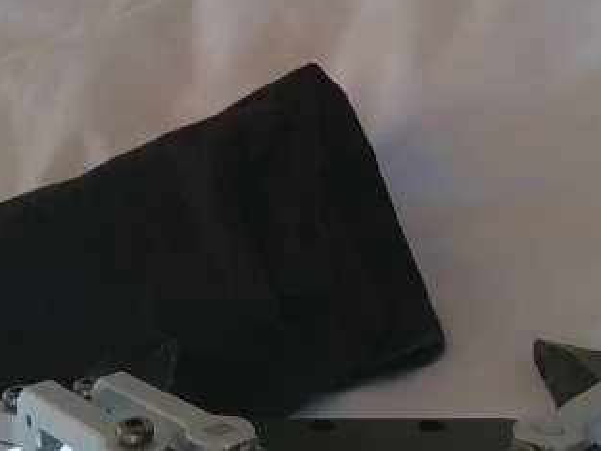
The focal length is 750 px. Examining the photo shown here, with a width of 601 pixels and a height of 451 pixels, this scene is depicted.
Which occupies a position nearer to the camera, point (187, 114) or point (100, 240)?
point (100, 240)

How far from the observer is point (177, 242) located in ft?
0.833

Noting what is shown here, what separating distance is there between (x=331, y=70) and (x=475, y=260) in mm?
127

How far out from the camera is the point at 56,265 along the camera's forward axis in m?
0.260

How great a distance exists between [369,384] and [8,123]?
0.269 metres

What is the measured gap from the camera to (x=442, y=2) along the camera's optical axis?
32.5 centimetres

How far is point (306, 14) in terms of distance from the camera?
0.366 m

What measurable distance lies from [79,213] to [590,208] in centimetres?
17.3

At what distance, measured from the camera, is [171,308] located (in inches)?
9.63

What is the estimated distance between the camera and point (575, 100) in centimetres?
26.7

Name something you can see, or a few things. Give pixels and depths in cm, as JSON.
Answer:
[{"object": "T-shirt", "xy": [102, 273], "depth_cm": 25.6}]

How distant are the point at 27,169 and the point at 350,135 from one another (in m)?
0.193

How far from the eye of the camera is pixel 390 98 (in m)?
0.308

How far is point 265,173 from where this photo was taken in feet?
0.847

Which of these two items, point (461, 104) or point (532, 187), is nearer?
point (532, 187)

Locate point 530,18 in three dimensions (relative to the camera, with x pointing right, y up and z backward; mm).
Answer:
(93, 84, -298)

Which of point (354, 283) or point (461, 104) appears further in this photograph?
point (461, 104)

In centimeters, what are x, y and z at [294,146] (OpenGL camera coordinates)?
(-0.2, 2.7, -25.9)
